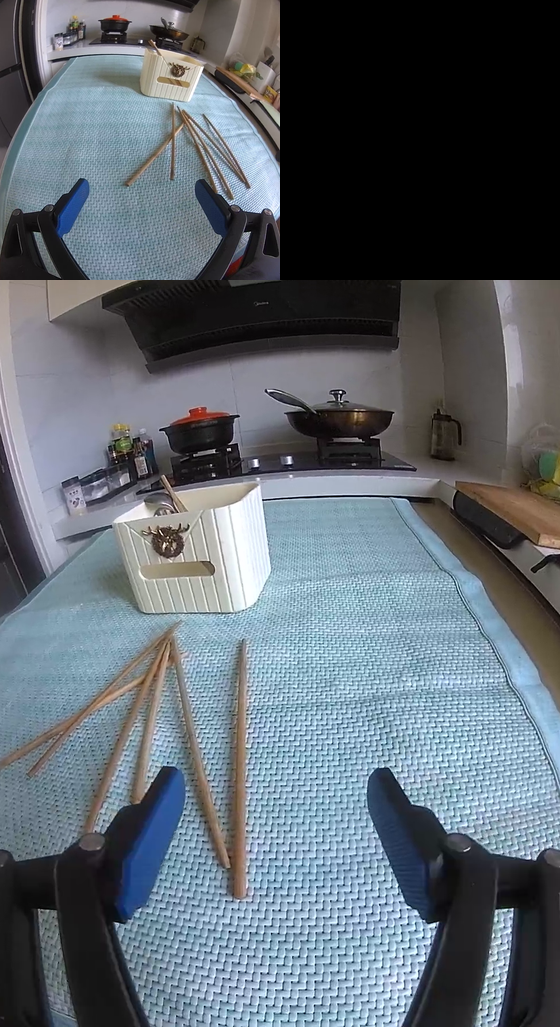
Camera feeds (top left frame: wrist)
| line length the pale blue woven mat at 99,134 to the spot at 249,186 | 34.5cm |
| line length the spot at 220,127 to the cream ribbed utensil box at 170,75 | 20.2cm |
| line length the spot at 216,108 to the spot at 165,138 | 27.9cm |
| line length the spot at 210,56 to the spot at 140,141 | 120.0cm |
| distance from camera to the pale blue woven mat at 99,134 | 25.2cm |
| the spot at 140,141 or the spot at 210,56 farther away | the spot at 210,56 |
